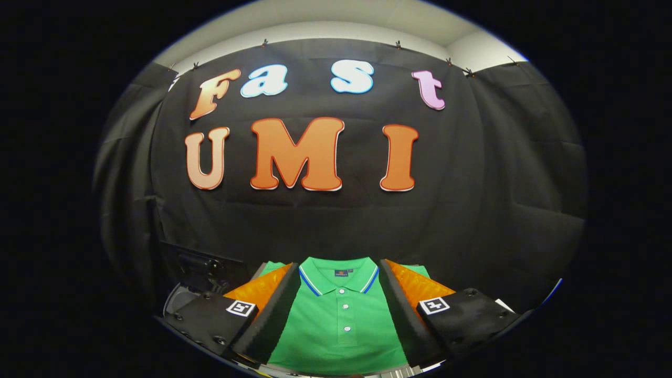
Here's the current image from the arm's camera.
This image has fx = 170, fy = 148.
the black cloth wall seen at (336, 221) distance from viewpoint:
28 inches
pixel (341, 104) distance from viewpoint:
25 inches
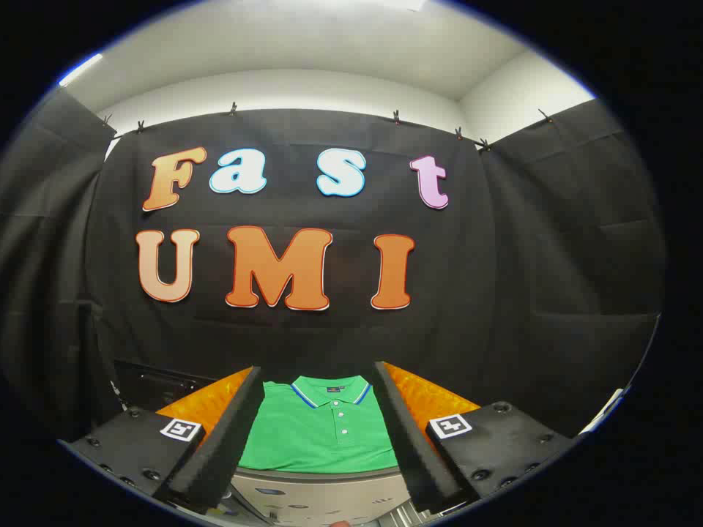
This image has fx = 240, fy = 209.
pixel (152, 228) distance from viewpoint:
27 inches
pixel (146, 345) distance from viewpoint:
26 inches
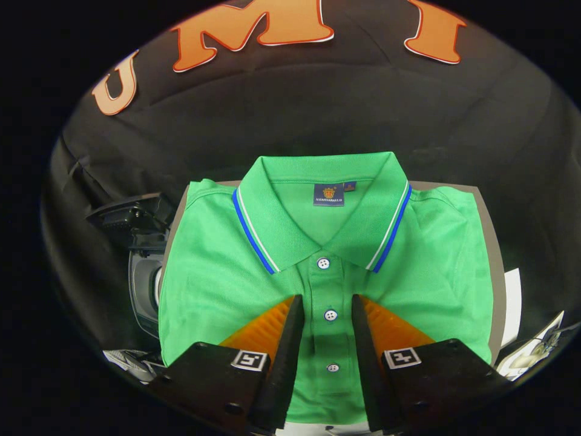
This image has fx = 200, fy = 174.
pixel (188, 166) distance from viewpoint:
26 inches
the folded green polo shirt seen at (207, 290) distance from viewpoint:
6 inches
